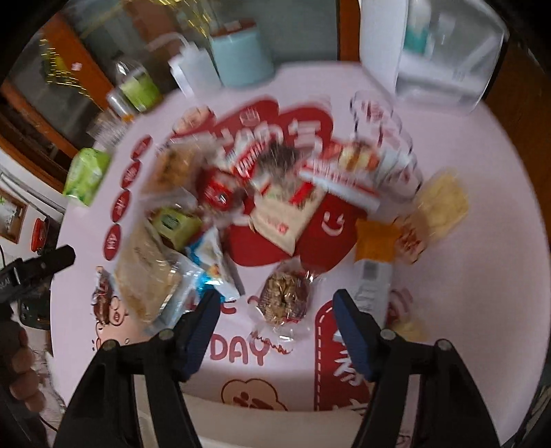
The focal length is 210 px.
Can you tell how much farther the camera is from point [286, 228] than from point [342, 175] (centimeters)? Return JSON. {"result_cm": 3.2}
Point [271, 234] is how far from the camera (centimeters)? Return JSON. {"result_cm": 22.6}
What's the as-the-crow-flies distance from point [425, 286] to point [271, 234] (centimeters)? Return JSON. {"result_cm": 18.8}
